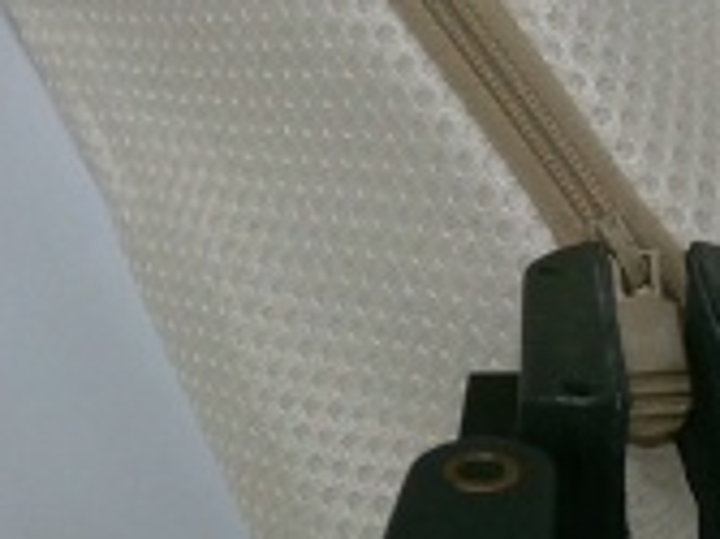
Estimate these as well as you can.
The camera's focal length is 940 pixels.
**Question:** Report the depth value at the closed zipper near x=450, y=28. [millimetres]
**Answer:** Looks like 114 mm.

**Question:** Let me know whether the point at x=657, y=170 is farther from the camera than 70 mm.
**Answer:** Yes

